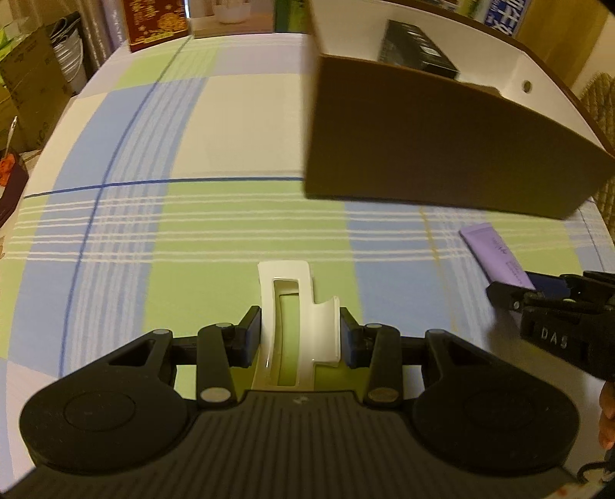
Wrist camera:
The surface at [434, 259] has a depth from the camera of 20.9 cm.
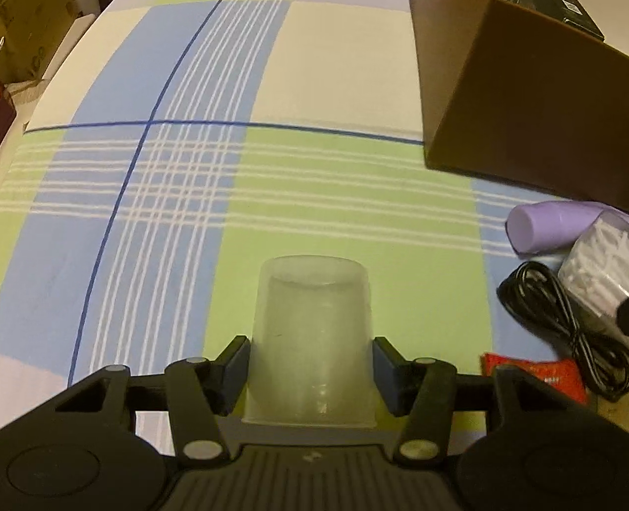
The surface at [315, 109] has a depth from the camera of 23.6 cm.
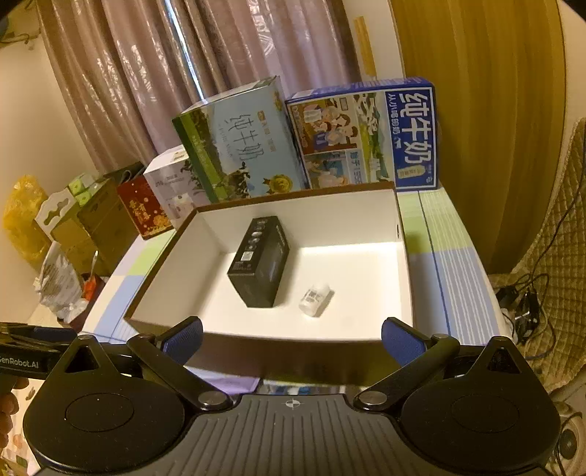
The surface at [278, 305] has a depth from the camera of 41.3 cm.
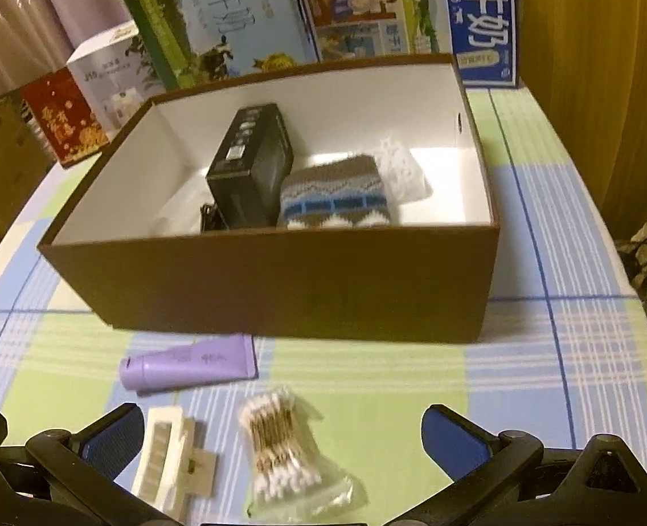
The surface at [388, 24] has a depth from the camera of 50.0 cm.
